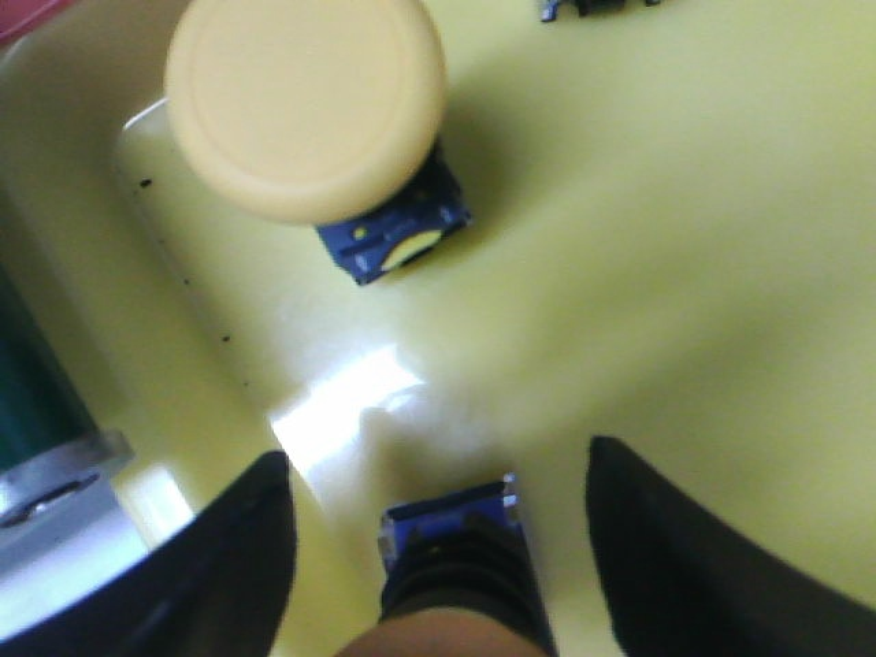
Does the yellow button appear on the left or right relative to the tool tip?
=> left
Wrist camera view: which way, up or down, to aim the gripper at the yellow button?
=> up
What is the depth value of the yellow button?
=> around 3.6 inches
